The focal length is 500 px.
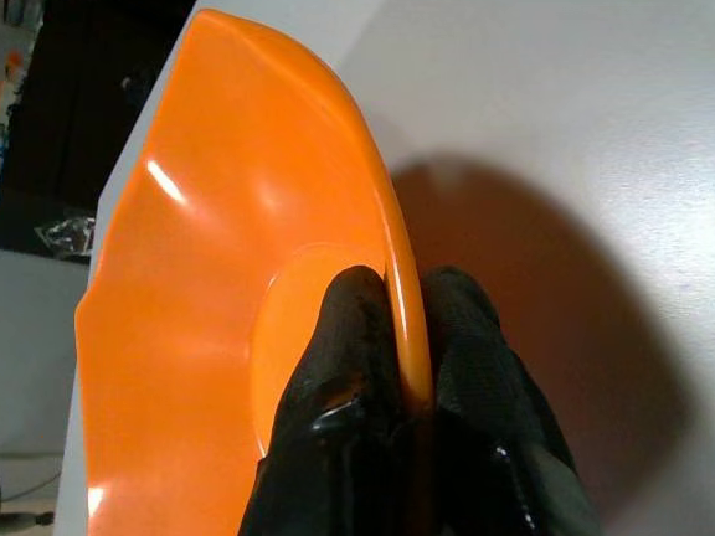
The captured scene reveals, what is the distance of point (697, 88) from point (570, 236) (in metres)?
0.038

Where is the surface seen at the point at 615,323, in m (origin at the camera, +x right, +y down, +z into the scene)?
(0.053, 0.011, 0.104)

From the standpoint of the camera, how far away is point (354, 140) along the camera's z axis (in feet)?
0.265

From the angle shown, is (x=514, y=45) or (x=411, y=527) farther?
(x=514, y=45)

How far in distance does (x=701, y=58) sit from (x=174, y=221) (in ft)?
0.584

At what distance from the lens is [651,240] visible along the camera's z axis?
101 mm

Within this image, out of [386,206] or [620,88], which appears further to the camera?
[620,88]

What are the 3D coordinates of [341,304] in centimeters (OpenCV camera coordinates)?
(-0.2, 0.5, 7.4)

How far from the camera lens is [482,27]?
151 millimetres

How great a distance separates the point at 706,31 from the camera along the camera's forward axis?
0.098 meters

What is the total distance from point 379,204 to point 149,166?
0.494ft

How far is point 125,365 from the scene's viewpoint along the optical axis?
20.8cm

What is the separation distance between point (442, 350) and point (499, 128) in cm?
9.2

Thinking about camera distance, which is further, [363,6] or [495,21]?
[363,6]

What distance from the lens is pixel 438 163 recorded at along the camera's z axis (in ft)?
0.525

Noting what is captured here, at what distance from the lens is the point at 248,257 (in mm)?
196

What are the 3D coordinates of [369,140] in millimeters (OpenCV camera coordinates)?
(2, -20, 80)

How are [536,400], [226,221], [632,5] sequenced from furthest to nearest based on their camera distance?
[226,221] > [632,5] > [536,400]

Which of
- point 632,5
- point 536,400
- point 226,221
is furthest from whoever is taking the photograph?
point 226,221

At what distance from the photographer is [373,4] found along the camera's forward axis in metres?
0.206

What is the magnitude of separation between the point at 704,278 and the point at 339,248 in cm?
9.7

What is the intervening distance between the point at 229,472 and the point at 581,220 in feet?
0.543

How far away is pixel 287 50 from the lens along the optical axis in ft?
0.322
